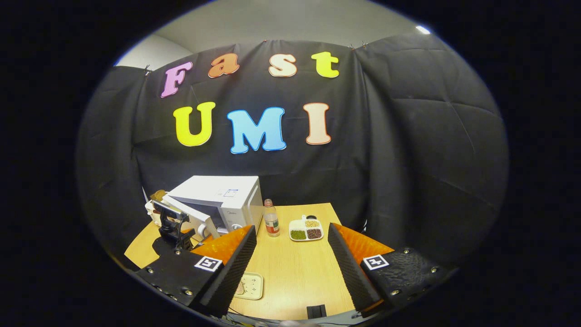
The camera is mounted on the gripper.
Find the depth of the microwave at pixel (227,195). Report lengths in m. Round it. 0.52 m.
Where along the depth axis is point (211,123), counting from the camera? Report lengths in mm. Its depth is about 747 mm.
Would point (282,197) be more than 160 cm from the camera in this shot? no
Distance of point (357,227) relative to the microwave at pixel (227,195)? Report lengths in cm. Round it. ~107 cm
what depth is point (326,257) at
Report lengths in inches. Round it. Looks like 17 in.
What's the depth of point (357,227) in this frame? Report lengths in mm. 1033 mm, roughly.
